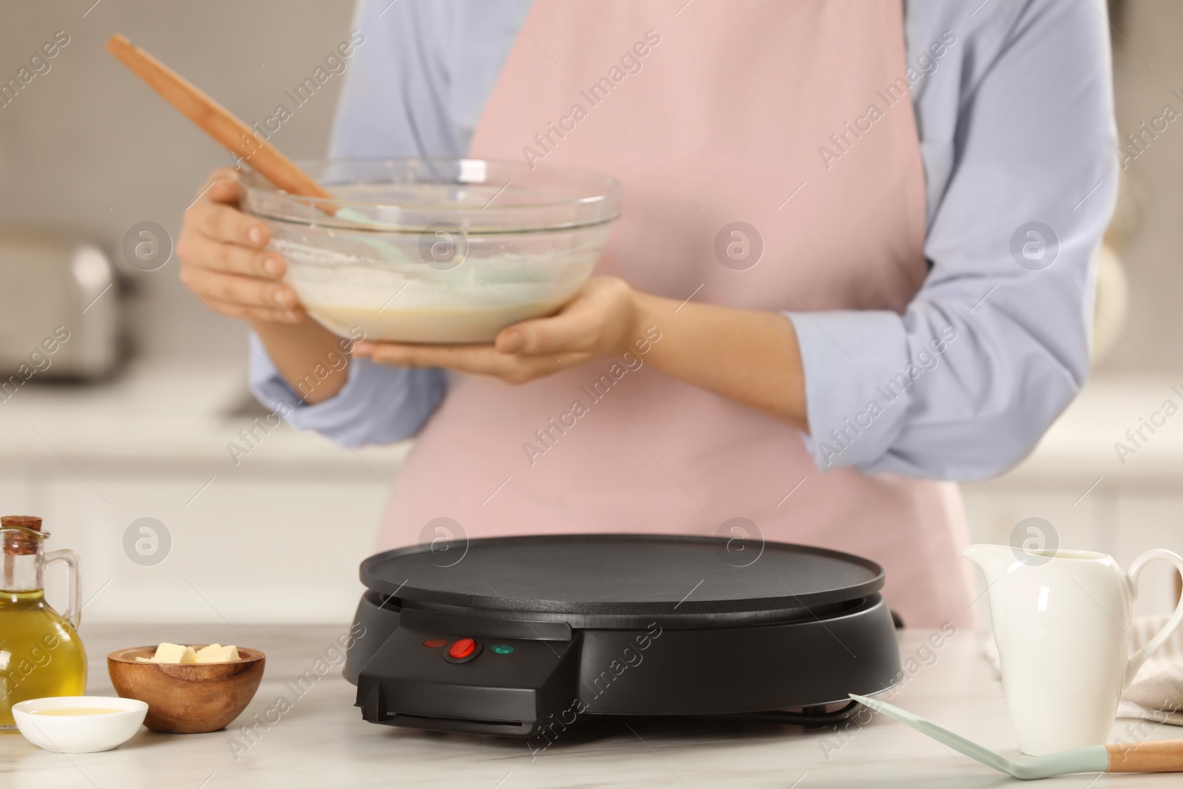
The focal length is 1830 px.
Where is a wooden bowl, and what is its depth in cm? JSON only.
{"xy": [187, 688], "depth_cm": 104.2}
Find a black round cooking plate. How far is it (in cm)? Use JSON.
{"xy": [620, 577], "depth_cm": 113.7}
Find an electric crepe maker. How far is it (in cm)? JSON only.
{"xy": [614, 634], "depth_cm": 102.8}
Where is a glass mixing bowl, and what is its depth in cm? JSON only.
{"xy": [435, 244], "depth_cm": 120.1}
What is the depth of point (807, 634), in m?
1.06
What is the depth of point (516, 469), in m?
1.51
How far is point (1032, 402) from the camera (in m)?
1.43
